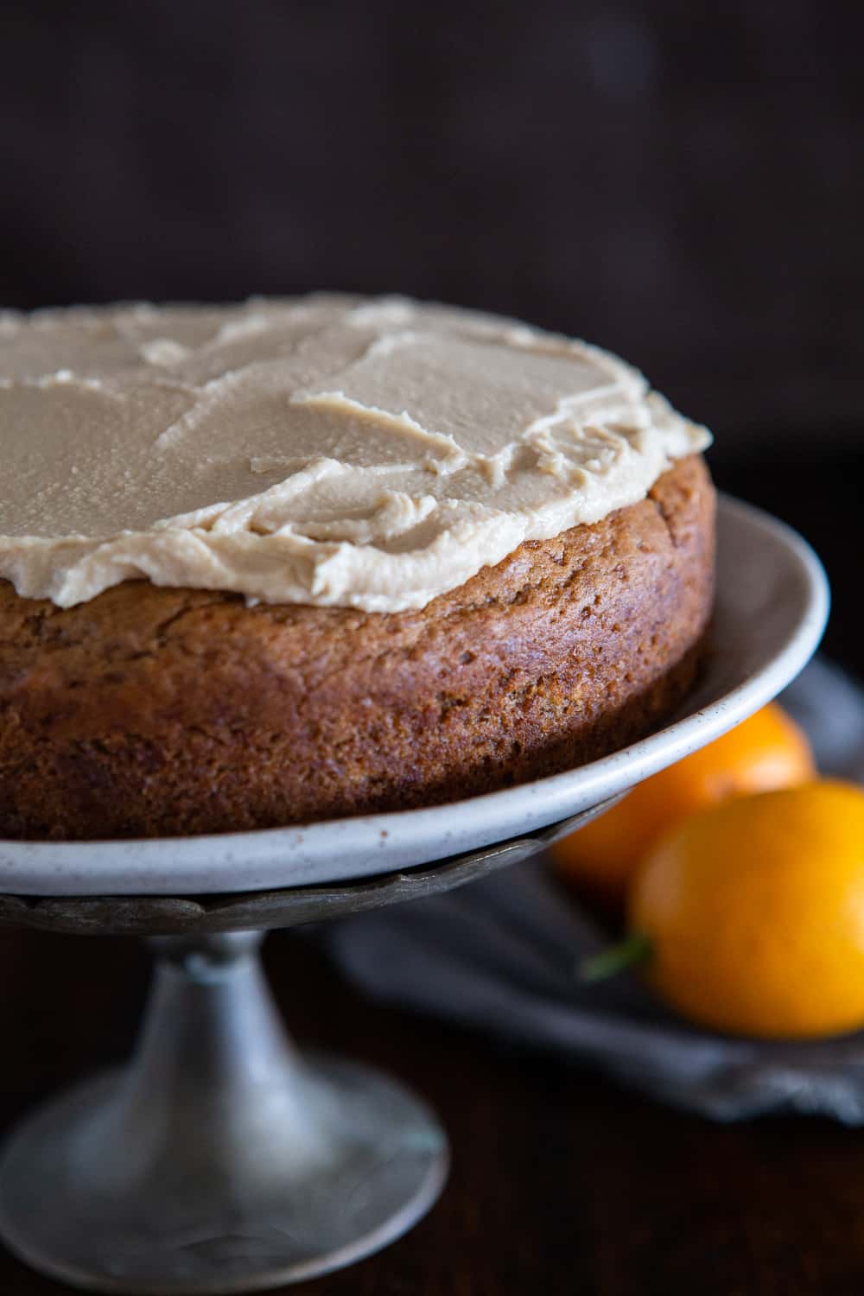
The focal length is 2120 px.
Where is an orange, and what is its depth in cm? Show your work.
Location: (682, 796)
Edge pixels: (562, 873), (798, 728)
Apparent size = √((798 − 562)² + (873 − 728)²) = 277 px
Real size ≈ 7.2 cm
Distance from the camera = focal length × real size ÷ apparent size = 2120 × 7.2 ÷ 277 = 55.1 cm
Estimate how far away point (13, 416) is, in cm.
44.8
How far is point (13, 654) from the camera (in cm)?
40.0
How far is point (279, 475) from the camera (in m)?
0.419
